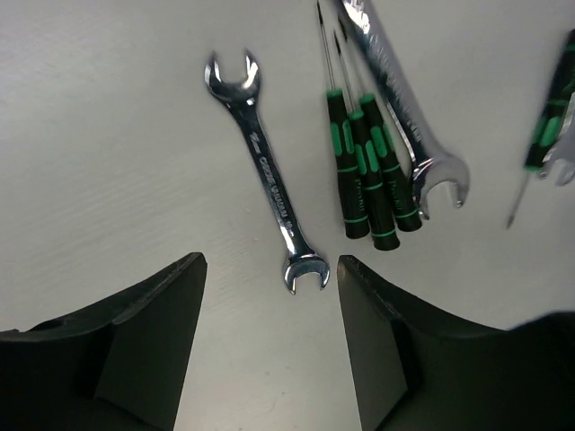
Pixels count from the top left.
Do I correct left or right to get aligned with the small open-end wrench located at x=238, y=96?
For the small open-end wrench located at x=238, y=96, it's left.

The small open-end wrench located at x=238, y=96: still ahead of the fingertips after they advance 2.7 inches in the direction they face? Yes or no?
yes

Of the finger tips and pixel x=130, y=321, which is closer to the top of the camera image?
The finger tips are nearer the top of the camera image than pixel x=130, y=321.

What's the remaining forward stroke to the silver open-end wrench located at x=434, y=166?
0.10 metres from the fingertips.

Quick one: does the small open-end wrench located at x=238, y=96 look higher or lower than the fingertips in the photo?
In the photo, the small open-end wrench located at x=238, y=96 appears higher than the fingertips.

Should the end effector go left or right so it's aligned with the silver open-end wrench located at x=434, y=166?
Pretty sure it's right.

